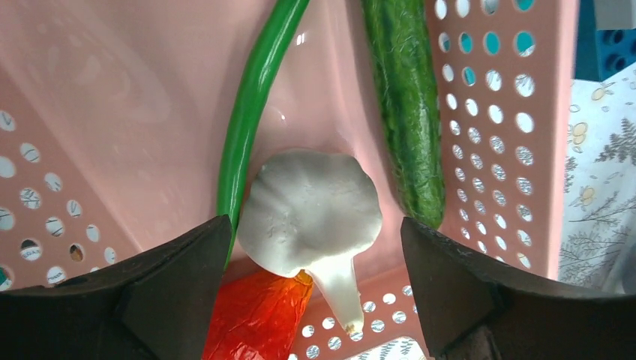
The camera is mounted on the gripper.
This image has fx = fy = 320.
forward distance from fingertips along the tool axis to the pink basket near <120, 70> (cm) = 5.4
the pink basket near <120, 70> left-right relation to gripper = left
